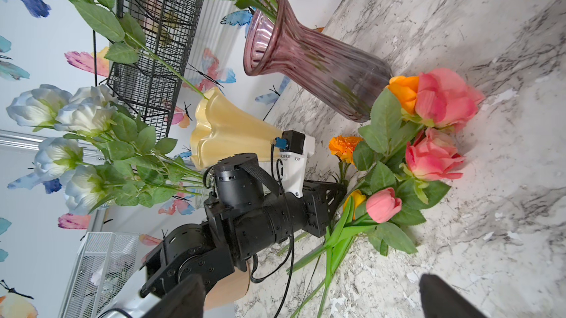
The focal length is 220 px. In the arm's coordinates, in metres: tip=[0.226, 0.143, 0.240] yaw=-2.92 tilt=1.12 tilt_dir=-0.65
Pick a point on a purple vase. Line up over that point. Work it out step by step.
Purple vase: at (341, 74)
Where the gripper would land: (491, 259)
Error right in the picture ≈ -0.102 m
Error up in the picture ≈ 0.223 m
Picture right, in the arm's axes = (cos(yaw), sin(yaw)) = (cos(-2.92), sin(-2.92)) = (-0.976, -0.220)
Picture up, in the arm's axes = (-sin(yaw), cos(yaw)) = (0.220, -0.976)
Move = error right × picture right + error up × picture up = -0.102 × (-0.976, -0.220) + 0.223 × (0.220, -0.976) = (0.149, -0.195) m
New position = tip + move = (0.226, 0.143) + (0.149, -0.195) = (0.375, -0.052) m
Distance to move = √(0.149² + (-0.195)²) = 0.245 m
Lined up already (within 0.02 m)? 0.245 ≥ 0.02, so no
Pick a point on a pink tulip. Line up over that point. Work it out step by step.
Pink tulip: at (383, 203)
Where the gripper would land: (491, 259)
Error right in the picture ≈ -0.086 m
Error up in the picture ≈ 0.058 m
Picture right, in the arm's axes = (cos(yaw), sin(yaw)) = (cos(-2.92), sin(-2.92)) = (-0.976, -0.220)
Picture up, in the arm's axes = (-sin(yaw), cos(yaw)) = (0.220, -0.976)
Move = error right × picture right + error up × picture up = -0.086 × (-0.976, -0.220) + 0.058 × (0.220, -0.976) = (0.097, -0.038) m
New position = tip + move = (0.226, 0.143) + (0.097, -0.038) = (0.323, 0.105) m
Distance to move = √(0.097² + (-0.038)²) = 0.104 m
Lined up already (within 0.02 m)? 0.104 ≥ 0.02, so no
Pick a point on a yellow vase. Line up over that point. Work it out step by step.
Yellow vase: at (229, 132)
Where the gripper would land: (491, 259)
Error right in the picture ≈ -0.282 m
Error up in the picture ≈ 0.179 m
Picture right, in the arm's axes = (cos(yaw), sin(yaw)) = (cos(-2.92), sin(-2.92)) = (-0.976, -0.220)
Picture up, in the arm's axes = (-sin(yaw), cos(yaw)) = (0.220, -0.976)
Move = error right × picture right + error up × picture up = -0.282 × (-0.976, -0.220) + 0.179 × (0.220, -0.976) = (0.315, -0.113) m
New position = tip + move = (0.226, 0.143) + (0.315, -0.113) = (0.541, 0.030) m
Distance to move = √(0.315² + (-0.113)²) = 0.335 m
Lined up already (within 0.02 m)? 0.335 ≥ 0.02, so no
